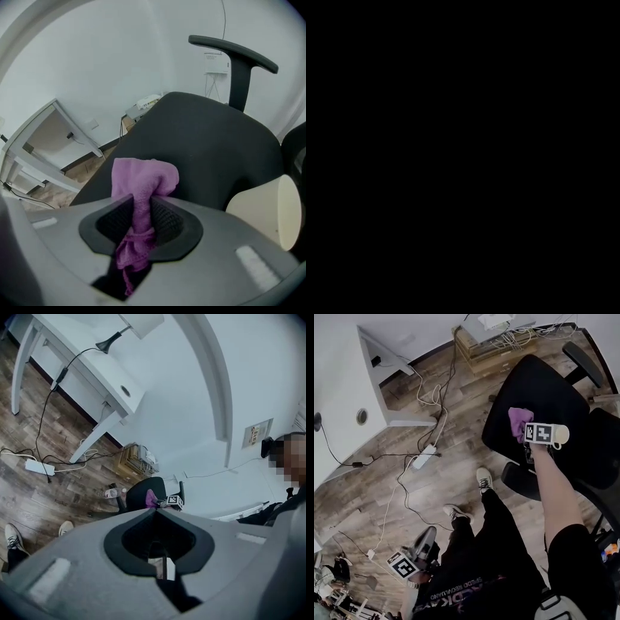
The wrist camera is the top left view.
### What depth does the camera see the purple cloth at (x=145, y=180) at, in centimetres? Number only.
10.7

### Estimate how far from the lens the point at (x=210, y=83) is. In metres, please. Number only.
0.724

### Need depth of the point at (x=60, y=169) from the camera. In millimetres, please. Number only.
848

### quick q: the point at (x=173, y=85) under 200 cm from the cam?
yes

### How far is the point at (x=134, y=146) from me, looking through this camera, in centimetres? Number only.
19.0

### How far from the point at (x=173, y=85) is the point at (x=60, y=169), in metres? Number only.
1.662

